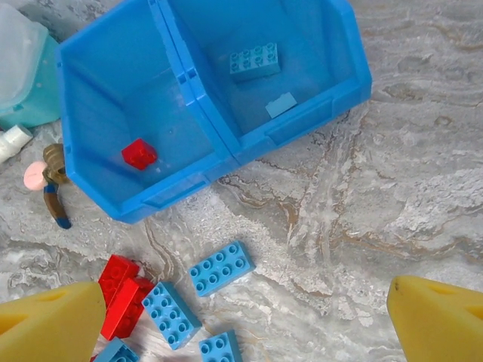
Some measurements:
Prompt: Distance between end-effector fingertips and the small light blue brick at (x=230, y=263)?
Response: ~21.4 cm

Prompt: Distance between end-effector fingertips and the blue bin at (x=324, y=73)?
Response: ~32.5 cm

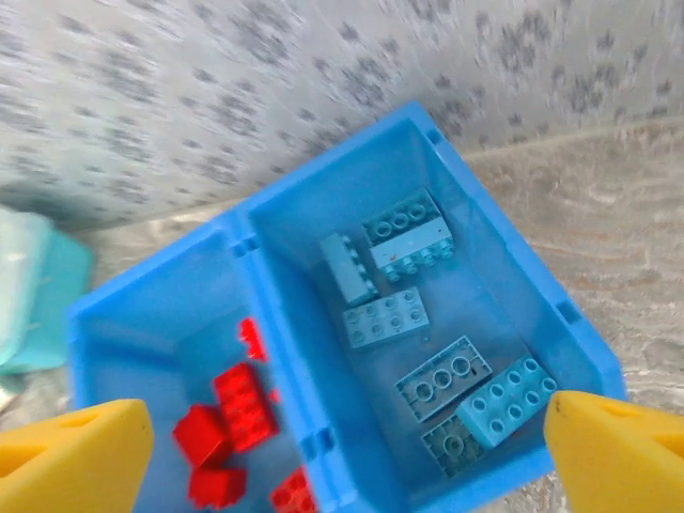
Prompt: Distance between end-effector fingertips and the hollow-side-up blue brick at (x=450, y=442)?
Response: ~22.3 cm

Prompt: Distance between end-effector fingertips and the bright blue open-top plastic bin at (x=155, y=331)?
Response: ~32.5 cm

